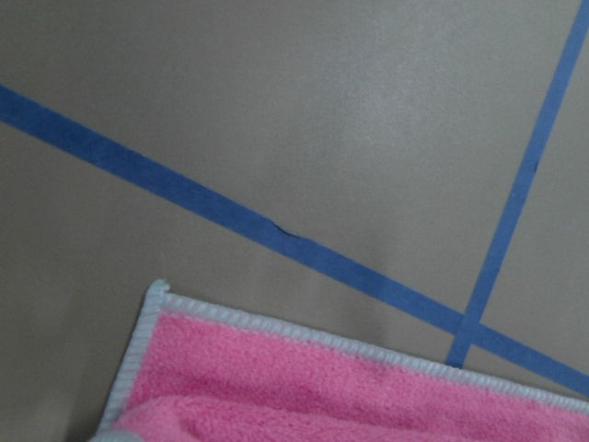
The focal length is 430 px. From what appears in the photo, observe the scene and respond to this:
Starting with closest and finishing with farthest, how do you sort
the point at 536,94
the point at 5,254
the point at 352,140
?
the point at 5,254, the point at 352,140, the point at 536,94

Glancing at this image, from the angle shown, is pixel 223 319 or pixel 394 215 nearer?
pixel 223 319

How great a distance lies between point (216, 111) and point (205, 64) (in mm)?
17

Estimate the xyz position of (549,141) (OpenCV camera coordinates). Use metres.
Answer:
(0.122, -0.039, 0.204)

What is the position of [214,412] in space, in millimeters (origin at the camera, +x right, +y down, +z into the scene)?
(-29, 68, 154)

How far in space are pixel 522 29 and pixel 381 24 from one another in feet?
0.242

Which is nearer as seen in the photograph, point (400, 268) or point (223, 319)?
point (223, 319)

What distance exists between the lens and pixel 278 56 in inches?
6.34

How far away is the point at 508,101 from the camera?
0.640 ft

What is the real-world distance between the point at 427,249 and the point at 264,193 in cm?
7.6

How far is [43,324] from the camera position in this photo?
0.140m

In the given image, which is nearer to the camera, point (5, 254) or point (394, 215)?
point (5, 254)

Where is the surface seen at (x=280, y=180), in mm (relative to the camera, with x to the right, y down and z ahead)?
(-5, -16, 163)

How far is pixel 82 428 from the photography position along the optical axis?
5.71 inches

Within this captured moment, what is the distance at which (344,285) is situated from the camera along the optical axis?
173 mm

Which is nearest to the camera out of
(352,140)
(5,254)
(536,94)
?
(5,254)

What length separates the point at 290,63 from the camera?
0.163m

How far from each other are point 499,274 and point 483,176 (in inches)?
1.82

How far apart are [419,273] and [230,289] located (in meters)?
0.082

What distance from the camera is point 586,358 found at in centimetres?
21.7

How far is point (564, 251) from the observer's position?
0.210 metres

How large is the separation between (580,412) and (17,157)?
27.3 centimetres

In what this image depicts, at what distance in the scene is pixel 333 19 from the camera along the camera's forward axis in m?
0.167
